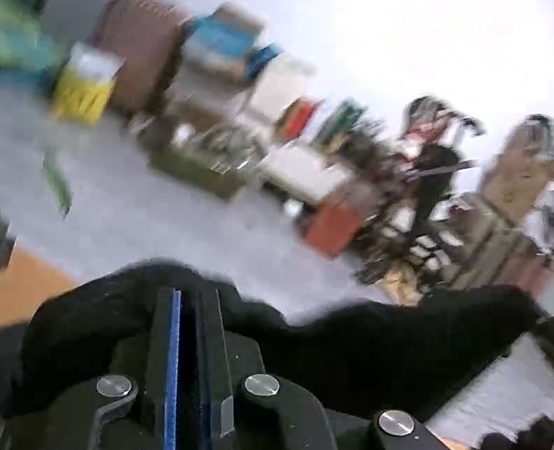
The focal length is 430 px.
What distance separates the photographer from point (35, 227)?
3.952 ft

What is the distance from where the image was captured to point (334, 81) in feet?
8.102

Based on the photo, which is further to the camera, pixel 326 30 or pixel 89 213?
pixel 326 30

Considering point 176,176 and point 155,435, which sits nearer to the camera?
point 155,435

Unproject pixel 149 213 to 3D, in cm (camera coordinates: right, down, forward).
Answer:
(-49.6, -4.1, 163.3)

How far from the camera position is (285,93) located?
2.223m

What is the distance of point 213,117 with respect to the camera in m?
2.130

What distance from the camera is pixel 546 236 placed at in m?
2.590

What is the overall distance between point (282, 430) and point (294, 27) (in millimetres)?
2573

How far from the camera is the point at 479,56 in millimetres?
2381

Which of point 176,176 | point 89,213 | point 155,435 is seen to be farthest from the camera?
point 176,176

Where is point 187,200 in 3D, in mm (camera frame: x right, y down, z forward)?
(-396, -107, 1875)

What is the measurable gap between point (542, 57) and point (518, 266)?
1.377 metres

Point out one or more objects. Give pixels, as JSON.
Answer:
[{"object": "wooden bench", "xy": [24, 284]}, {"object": "black garment", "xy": [331, 340]}]

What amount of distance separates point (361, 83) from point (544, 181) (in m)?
1.402

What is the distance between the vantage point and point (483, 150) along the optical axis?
2636mm

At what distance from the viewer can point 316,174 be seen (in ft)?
7.800

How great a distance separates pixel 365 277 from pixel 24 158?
173.2 cm
